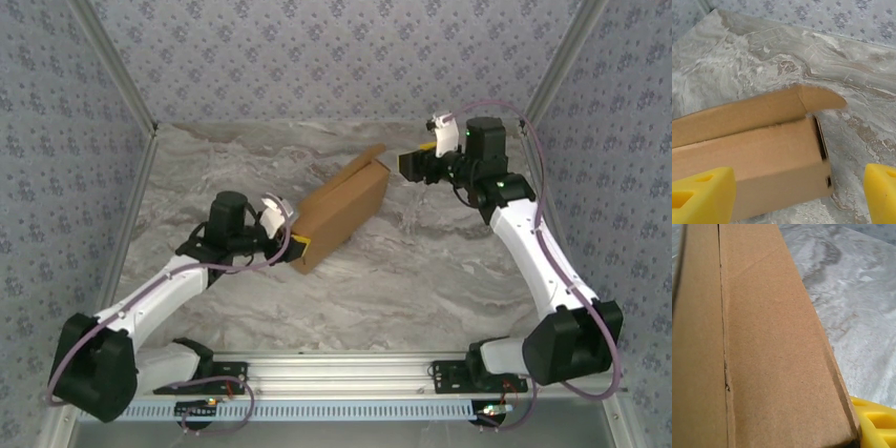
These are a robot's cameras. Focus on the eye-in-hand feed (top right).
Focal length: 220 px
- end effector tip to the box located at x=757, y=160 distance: 5.2 inches.
